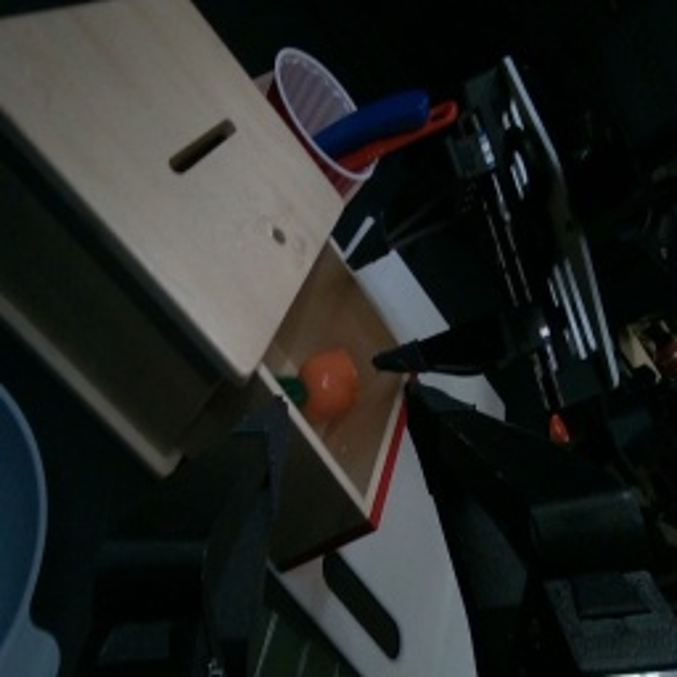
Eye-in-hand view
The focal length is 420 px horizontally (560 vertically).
1. Which one is deeper in the image, the point at column 144, row 260 or the point at column 559, row 569?
The point at column 144, row 260
2. Nearer to camera: the point at column 117, row 564, or the point at column 48, row 347?
The point at column 117, row 564
3. What's the distance to the point at column 606, row 503 from the camera position (cm)?
7.2 cm
4. Please tell me the depth of the point at column 622, row 532 as seen from the camera. (in cm)
7.1 cm
5. Tell me the distance between the camera and the point at column 638, row 569. (in cm)
7.1 cm
